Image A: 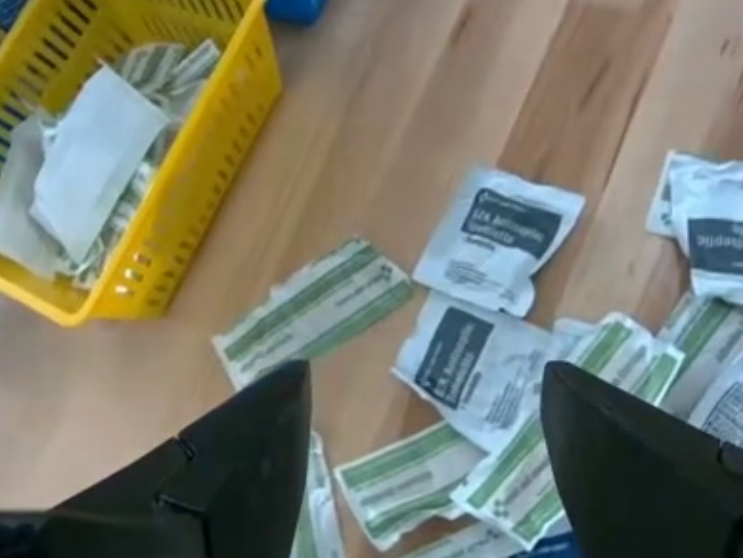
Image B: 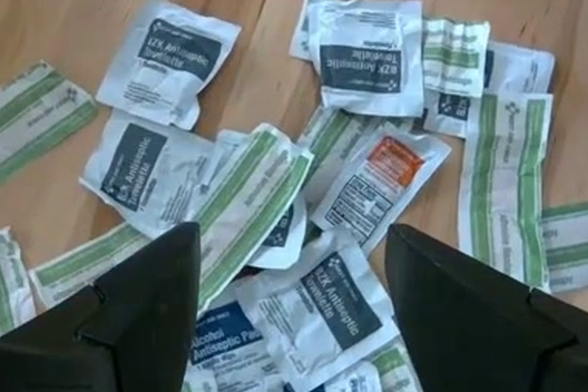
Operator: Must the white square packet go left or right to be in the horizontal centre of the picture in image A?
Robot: left
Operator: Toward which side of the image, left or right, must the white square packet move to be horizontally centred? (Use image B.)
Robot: right
